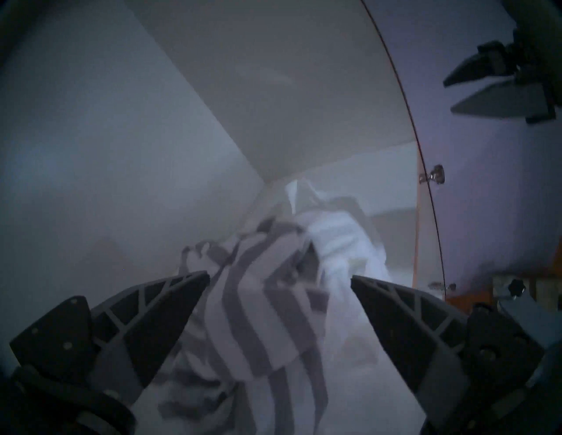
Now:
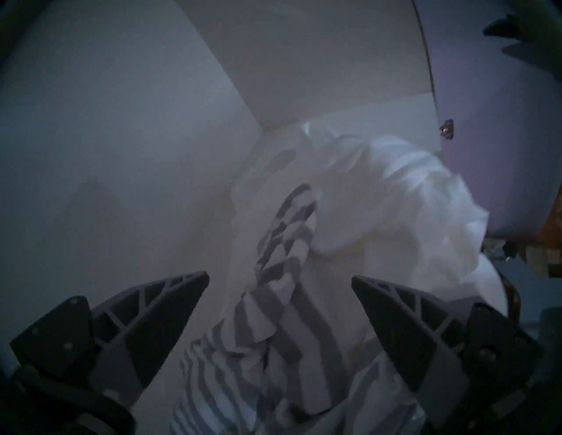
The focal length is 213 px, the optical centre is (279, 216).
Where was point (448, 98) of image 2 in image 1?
[436, 145]
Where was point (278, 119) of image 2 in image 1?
[276, 171]
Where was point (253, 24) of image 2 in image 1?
[245, 88]
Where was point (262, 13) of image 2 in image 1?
[252, 79]
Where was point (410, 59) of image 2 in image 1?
[393, 111]
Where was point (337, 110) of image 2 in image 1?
[329, 162]
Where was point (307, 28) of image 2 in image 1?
[292, 90]
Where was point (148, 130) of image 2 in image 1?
[153, 190]
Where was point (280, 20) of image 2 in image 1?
[269, 84]
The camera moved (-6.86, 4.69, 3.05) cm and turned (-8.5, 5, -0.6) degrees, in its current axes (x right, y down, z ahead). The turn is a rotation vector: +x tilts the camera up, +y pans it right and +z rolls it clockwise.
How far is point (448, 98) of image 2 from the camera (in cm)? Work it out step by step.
Match in image 1: (436, 145)
Lens distortion: too large to triangulate
Depth ≈ 42.1 cm
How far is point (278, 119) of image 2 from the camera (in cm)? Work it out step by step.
Match in image 1: (276, 171)
Lens distortion: small
Without the rotation = (276, 171) rotated by (8.5, -5, 0.6) degrees = (257, 136)
Parallax in x = 257 - 278 = -21 px
Pixels from centre = 257 - 279 = -22 px
Depth = (focal length × move right - pixels from centre × move ahead) / parallax = (213 × (-6.86) - (-22) × 3.05) / (-21) = (-1461.18 - (-67.1)) / (-21) = -1394.08 / (-21) = 66.4 cm
